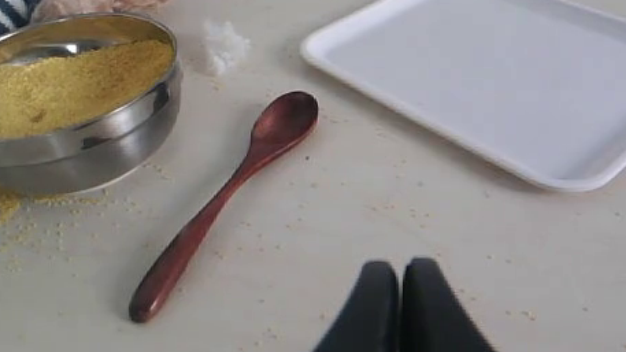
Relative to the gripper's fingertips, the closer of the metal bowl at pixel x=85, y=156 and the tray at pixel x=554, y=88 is the metal bowl.
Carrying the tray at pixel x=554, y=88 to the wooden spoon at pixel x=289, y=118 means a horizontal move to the left in the frame.
